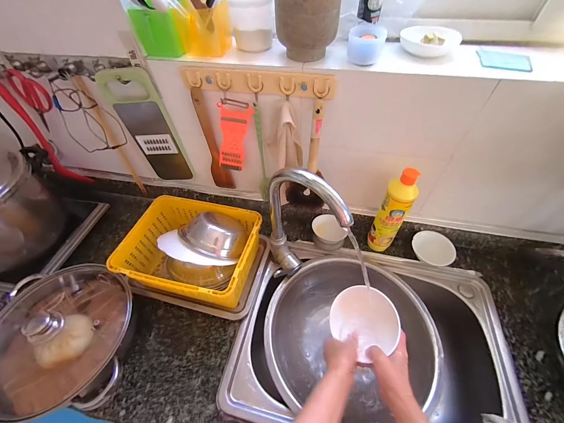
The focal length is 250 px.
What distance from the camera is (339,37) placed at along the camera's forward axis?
47.3 centimetres

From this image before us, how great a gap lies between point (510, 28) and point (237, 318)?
2.451ft

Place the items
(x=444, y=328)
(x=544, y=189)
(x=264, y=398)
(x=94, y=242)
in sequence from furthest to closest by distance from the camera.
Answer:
(x=94, y=242) → (x=444, y=328) → (x=544, y=189) → (x=264, y=398)

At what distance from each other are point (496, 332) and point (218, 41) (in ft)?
2.591

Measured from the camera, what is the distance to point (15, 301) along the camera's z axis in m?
0.526

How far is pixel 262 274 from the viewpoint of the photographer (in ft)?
1.993

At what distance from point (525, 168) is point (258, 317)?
2.152 ft

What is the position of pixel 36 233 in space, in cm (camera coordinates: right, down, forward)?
(-60.5, 5.5, 60.9)

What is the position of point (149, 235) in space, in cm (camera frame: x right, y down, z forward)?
(-33.2, 5.9, 62.1)

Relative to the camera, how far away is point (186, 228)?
53.5 cm

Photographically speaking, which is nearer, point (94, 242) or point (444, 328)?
point (444, 328)

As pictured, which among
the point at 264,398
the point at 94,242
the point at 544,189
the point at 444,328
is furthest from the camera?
the point at 94,242

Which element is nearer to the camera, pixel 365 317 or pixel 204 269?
pixel 365 317

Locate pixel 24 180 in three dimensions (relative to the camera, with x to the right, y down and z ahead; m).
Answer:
(-0.554, -0.066, 0.533)

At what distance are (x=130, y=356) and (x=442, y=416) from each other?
0.669 m

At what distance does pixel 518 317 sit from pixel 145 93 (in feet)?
2.989

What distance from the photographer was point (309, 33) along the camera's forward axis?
0.388 metres

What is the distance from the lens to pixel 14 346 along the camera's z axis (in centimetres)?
48.6

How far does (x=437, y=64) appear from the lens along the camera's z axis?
426 millimetres

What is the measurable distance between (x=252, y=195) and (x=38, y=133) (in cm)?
58.6

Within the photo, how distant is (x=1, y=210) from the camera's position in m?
0.522

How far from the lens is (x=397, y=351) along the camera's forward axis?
0.434 metres

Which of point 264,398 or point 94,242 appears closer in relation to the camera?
point 264,398
